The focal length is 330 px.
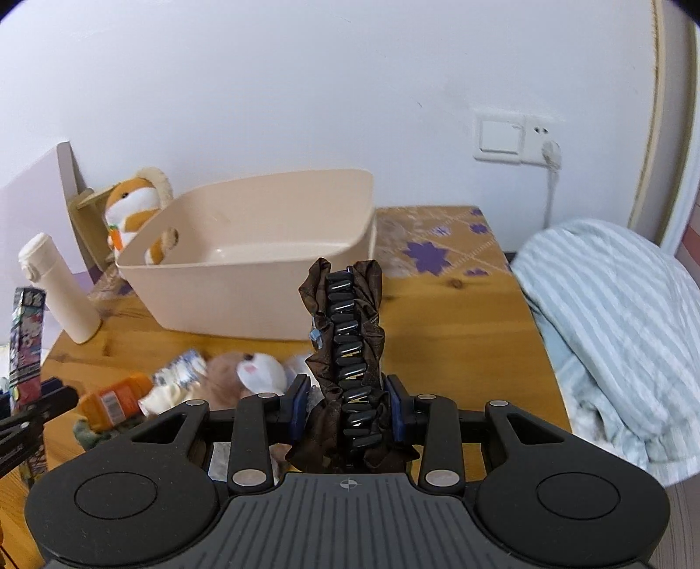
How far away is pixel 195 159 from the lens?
0.50 meters

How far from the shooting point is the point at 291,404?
0.11 meters

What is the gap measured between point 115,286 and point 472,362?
594 mm

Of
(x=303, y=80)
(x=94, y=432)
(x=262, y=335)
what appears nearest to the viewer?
(x=94, y=432)

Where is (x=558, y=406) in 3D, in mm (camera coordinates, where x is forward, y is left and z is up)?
(252, -197, -94)

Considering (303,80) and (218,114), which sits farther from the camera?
(218,114)

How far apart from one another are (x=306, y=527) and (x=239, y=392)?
0.21 m

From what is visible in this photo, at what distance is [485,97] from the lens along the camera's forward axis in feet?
1.32

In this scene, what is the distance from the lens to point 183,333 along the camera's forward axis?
14.97 inches

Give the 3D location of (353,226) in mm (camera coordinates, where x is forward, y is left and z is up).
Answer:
(441, -5, 111)

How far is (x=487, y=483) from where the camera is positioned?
5.3 centimetres

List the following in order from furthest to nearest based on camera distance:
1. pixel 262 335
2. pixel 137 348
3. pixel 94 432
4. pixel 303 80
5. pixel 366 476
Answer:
pixel 303 80 → pixel 137 348 → pixel 262 335 → pixel 94 432 → pixel 366 476

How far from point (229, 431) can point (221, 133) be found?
0.54 metres

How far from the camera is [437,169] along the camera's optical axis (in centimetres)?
49.9

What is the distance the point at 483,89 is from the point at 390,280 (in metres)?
0.34

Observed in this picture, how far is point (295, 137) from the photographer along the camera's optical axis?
47.5 centimetres

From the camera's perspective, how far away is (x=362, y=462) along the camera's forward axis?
11.0 centimetres

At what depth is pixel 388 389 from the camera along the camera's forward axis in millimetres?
122

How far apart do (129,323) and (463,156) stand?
593mm

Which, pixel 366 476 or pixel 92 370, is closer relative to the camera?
pixel 366 476

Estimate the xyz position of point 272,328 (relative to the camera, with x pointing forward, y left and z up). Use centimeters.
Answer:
(32.9, 7.9, -2.3)

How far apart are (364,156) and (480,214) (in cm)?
21.8

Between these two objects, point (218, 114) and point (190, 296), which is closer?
point (190, 296)
